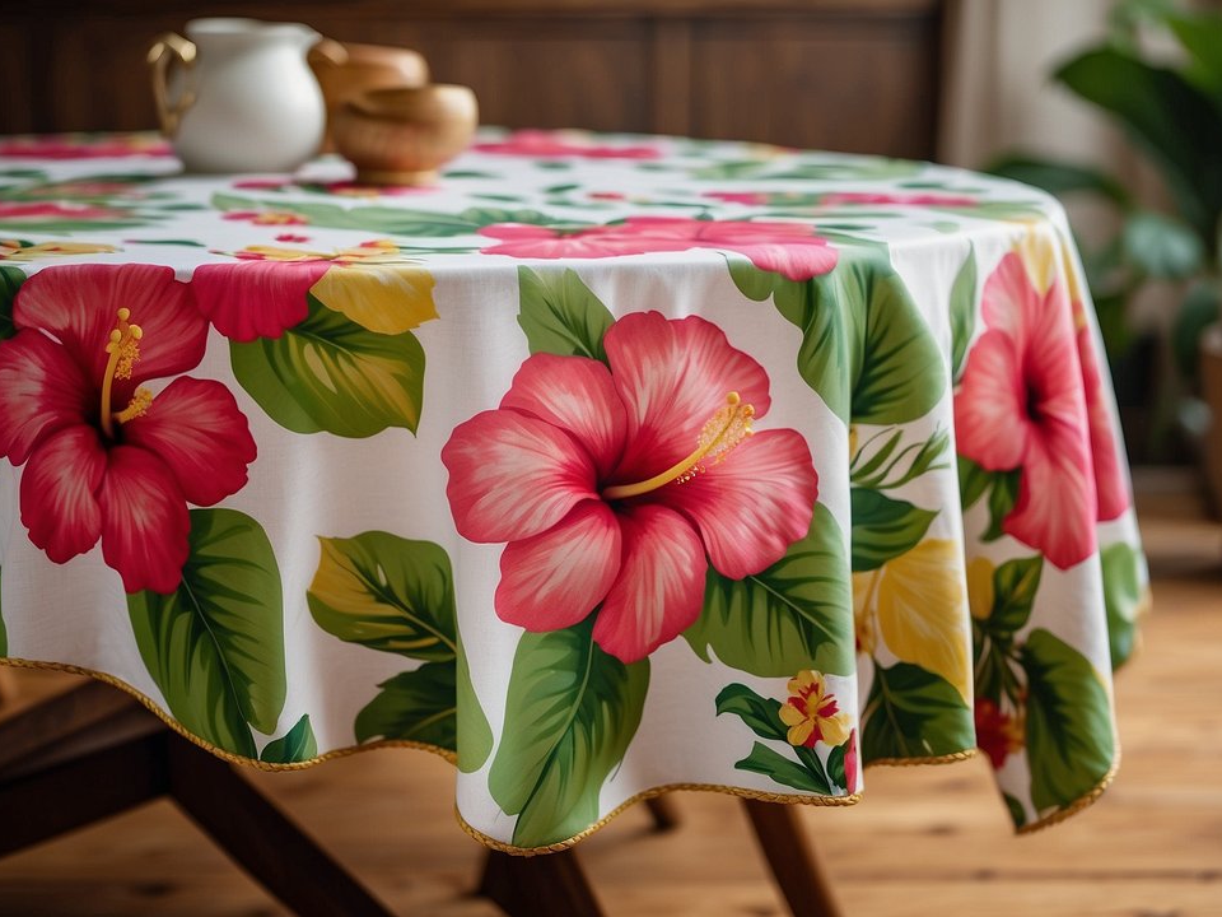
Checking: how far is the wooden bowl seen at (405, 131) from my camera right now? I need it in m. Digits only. 2.02
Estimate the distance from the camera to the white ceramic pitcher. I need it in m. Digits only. 2.09
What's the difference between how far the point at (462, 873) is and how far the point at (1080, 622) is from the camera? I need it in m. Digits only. 0.63
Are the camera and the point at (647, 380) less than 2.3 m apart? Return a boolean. True
